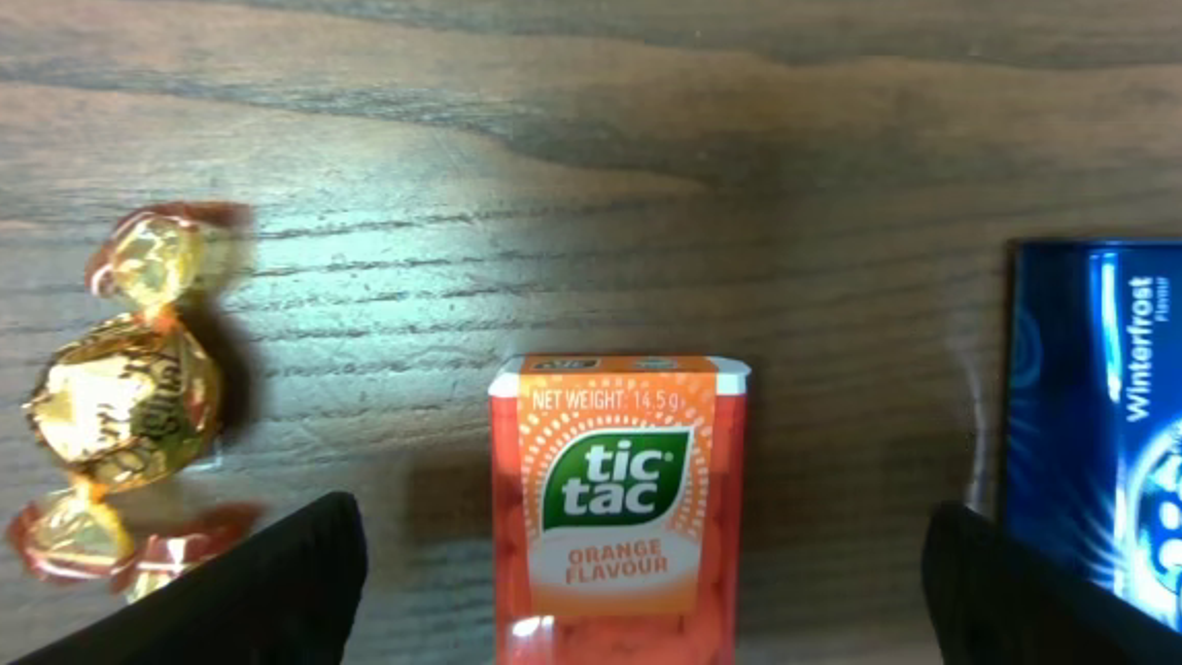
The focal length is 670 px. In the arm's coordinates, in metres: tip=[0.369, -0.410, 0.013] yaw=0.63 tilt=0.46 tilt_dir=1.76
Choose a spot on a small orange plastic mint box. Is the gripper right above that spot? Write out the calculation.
Small orange plastic mint box: at (618, 437)
Spot straight below the gripper: (628, 533)
Error right in the picture ≈ -0.002 m
Error up in the picture ≈ 0.015 m
Picture right, in the arm's axes = (cos(yaw), sin(yaw)) = (cos(0.63), sin(0.63)) = (0.808, 0.589)
Picture up, in the arm's axes = (-sin(yaw), cos(yaw)) = (-0.589, 0.808)
Move = error right × picture right + error up × picture up = -0.002 × (0.808, 0.589) + 0.015 × (-0.589, 0.808) = (-0.010, 0.011) m
Target = tip + move = (0.369, -0.410) + (-0.010, 0.011) = (0.359, -0.399) m
Length of the move = √((-0.010)² + 0.011²) = 0.015 m
Lined up (within 0.02 m)? 0.015 < 0.02, so yes
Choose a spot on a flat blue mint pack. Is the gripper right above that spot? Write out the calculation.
Flat blue mint pack: at (1170, 418)
Spot straight below the gripper: (628, 533)
Error right in the picture ≈ 0.082 m
Error up in the picture ≈ 0.019 m
Picture right, in the arm's axes = (cos(yaw), sin(yaw)) = (cos(0.63), sin(0.63)) = (0.808, 0.589)
Picture up, in the arm's axes = (-sin(yaw), cos(yaw)) = (-0.589, 0.808)
Move = error right × picture right + error up × picture up = 0.082 × (0.808, 0.589) + 0.019 × (-0.589, 0.808) = (0.055, 0.064) m
Target = tip + move = (0.369, -0.410) + (0.055, 0.064) = (0.424, -0.346) m
Length of the move = √(0.055² + 0.064²) = 0.084 m
Lined up (within 0.02 m)? 0.084 ≥ 0.02, so no
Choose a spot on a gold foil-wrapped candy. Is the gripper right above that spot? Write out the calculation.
Gold foil-wrapped candy: at (118, 408)
Spot straight below the gripper: (628, 533)
Error right in the picture ≈ -0.074 m
Error up in the picture ≈ 0.019 m
Picture right, in the arm's axes = (cos(yaw), sin(yaw)) = (cos(0.63), sin(0.63)) = (0.808, 0.589)
Picture up, in the arm's axes = (-sin(yaw), cos(yaw)) = (-0.589, 0.808)
Move = error right × picture right + error up × picture up = -0.074 × (0.808, 0.589) + 0.019 × (-0.589, 0.808) = (-0.071, -0.028) m
Target = tip + move = (0.369, -0.410) + (-0.071, -0.028) = (0.298, -0.438) m
Length of the move = √((-0.071)² + (-0.028)²) = 0.076 m
Lined up (within 0.02 m)? 0.076 ≥ 0.02, so no
